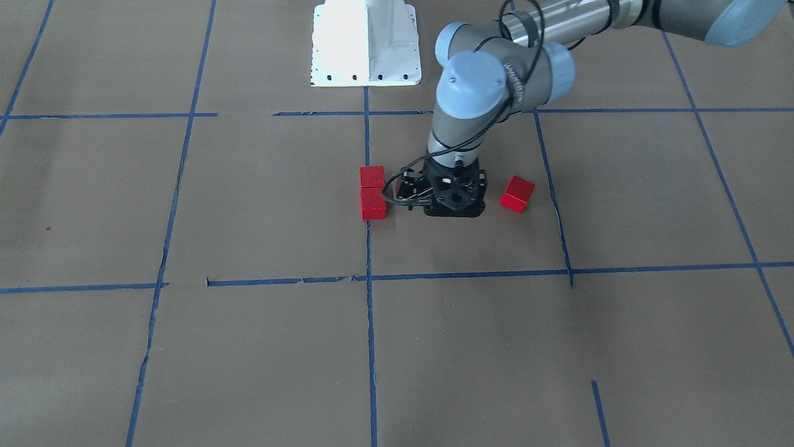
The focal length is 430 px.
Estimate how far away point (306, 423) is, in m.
0.727
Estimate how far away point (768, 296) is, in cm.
85.1
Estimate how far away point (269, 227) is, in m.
0.875
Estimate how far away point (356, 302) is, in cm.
81.6
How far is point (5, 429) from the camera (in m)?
0.703
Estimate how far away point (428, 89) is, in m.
1.031
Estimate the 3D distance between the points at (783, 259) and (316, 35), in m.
1.139
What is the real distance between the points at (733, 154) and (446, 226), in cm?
71.6
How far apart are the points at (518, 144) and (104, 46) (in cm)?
102.8
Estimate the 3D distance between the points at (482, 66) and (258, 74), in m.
0.704
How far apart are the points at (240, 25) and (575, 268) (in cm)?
98.9
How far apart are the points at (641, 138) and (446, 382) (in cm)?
72.9
